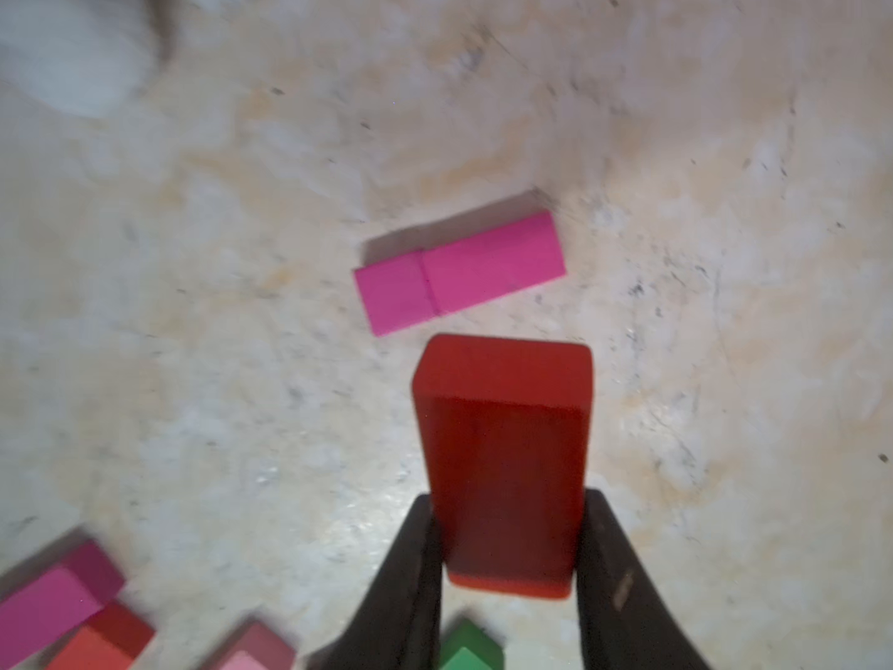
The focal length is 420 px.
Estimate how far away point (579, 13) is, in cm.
19.5
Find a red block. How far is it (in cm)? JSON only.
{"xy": [505, 451], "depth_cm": 7.3}
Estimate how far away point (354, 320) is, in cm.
20.7
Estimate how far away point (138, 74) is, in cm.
17.0
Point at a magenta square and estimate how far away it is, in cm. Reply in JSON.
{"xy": [393, 299], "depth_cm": 19.2}
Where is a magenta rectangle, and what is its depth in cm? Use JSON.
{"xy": [495, 266], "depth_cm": 19.1}
